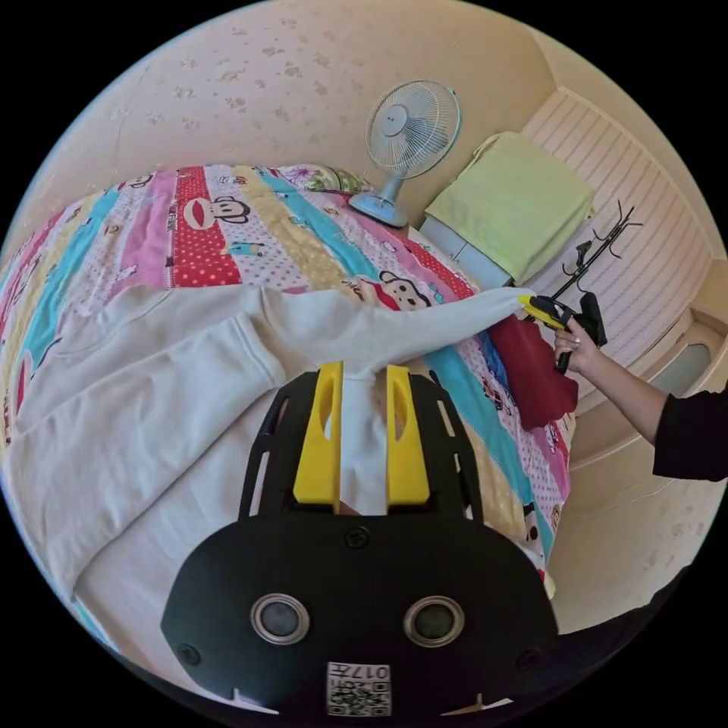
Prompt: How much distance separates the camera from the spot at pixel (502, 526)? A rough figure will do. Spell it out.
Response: Twenty-one centimetres

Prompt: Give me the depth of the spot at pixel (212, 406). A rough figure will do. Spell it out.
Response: Fifteen centimetres

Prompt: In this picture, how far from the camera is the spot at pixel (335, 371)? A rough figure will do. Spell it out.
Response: Eleven centimetres

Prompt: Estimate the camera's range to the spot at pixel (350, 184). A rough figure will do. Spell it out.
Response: Seventy centimetres

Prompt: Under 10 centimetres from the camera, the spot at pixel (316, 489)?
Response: Yes

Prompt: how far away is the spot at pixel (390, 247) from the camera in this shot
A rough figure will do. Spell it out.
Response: Fifty-four centimetres

